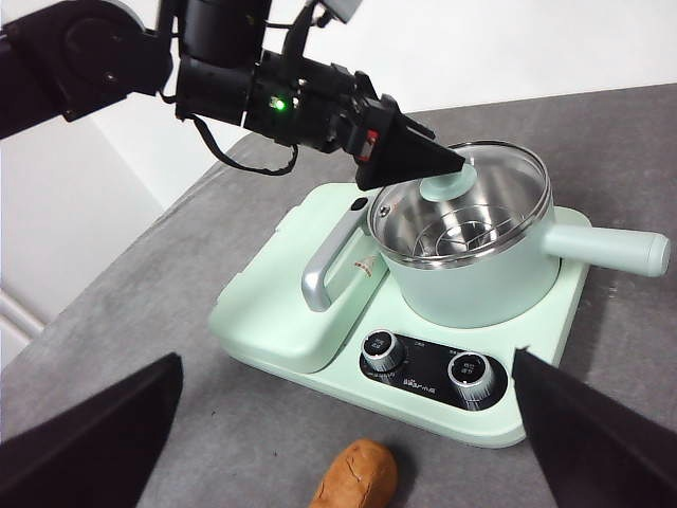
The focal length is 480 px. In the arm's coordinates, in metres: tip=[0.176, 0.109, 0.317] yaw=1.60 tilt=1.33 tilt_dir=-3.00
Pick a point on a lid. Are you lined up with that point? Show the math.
Lid: pixel (424, 221)
Spot straight below the gripper: below the image
Error right in the image ≈ 0.006 m
Error up in the image ≈ 0.308 m
Image right, in the arm's axes = (cos(yaw), sin(yaw)) = (cos(1.60), sin(1.60)) = (-0.029, 1.000)
Image up, in the arm's axes = (-sin(yaw), cos(yaw)) = (-1.000, -0.029)
Move = error right × image right + error up × image up = 0.006 × (-0.029, 1.000) + 0.308 × (-1.000, -0.029) = (-0.308, -0.003) m
Target = tip + move = (0.176, 0.109) + (-0.308, -0.003) = (-0.132, 0.106) m
Length of the move = √((-0.308)² + (-0.003)²) = 0.308 m
Lined up (within 0.02 m)? 0.308 ≥ 0.02, so no
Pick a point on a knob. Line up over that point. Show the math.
Knob: pixel (382, 348)
Spot straight below the gripper: below the image
Error right in the image ≈ -0.063 m
Error up in the image ≈ 0.210 m
Image right, in the arm's axes = (cos(yaw), sin(yaw)) = (cos(1.60), sin(1.60)) = (-0.029, 1.000)
Image up, in the arm's axes = (-sin(yaw), cos(yaw)) = (-1.000, -0.029)
Move = error right × image right + error up × image up = -0.063 × (-0.029, 1.000) + 0.210 × (-1.000, -0.029) = (-0.208, -0.069) m
Target = tip + move = (0.176, 0.109) + (-0.208, -0.069) = (-0.032, 0.040) m
Length of the move = √((-0.208)² + (-0.069)²) = 0.219 m
Already lined up (within 0.02 m)? 0.219 ≥ 0.02, so no
